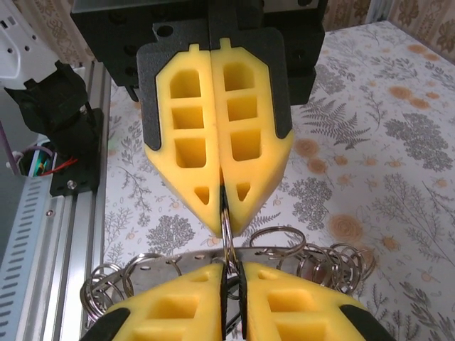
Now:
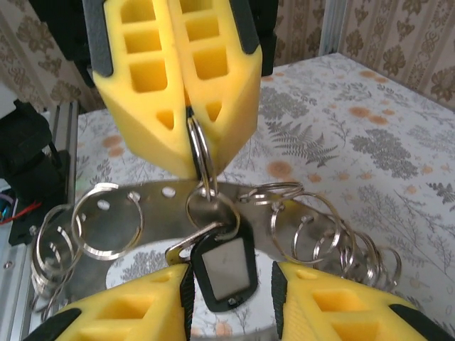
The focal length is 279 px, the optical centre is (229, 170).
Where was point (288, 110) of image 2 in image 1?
[323, 84]
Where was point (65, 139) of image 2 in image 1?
[99, 97]
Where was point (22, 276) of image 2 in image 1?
[61, 225]
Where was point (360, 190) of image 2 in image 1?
[386, 177]
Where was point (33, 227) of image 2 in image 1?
[71, 182]
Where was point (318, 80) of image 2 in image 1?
[360, 53]
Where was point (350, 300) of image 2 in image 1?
on the gripper
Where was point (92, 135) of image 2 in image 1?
[124, 94]
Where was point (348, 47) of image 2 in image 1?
[400, 14]
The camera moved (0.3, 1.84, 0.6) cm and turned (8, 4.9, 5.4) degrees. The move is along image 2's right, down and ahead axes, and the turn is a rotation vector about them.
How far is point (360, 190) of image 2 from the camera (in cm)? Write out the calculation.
Match in image 1: (386, 177)
Lens distortion: small
Without the rotation = (386, 177) rotated by (-8, -4.9, -5.4) degrees = (359, 202)
Parallax in y = 202 − 190 = 12 px
Pixels from centre = 202 − 170 = 32 px
Depth = (focal length × move down − pixels from centre × move ahead) ÷ parallax = (279 × 1.84 − 32 × 0.6) ÷ 12 = (513.36 − 19.2) ÷ 12 = 494.16 ÷ 12 = 41.2 cm
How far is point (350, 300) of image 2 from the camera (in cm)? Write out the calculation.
Match in image 1: it moves with the camera, so can't triangulate
Depth ≈ 6.9 cm
